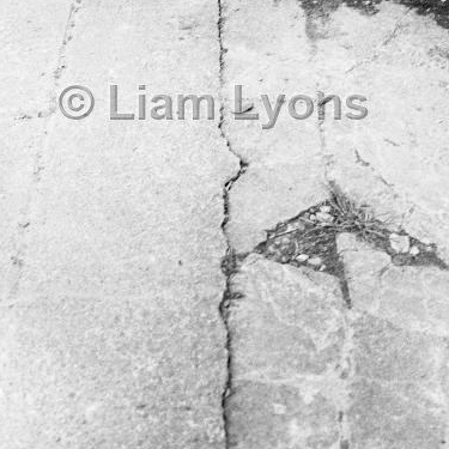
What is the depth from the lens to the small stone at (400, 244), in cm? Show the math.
Edge pixels: (389, 241), (410, 241)
Actual span across the line of sight ≈ 4.3 cm
Span in pixels = 410 − 389 = 21 px
Focal length ≈ 880 px
Depth = focal length × actual span ÷ span in pixels = 880 × 4.3 ÷ 21 = 180.2 cm
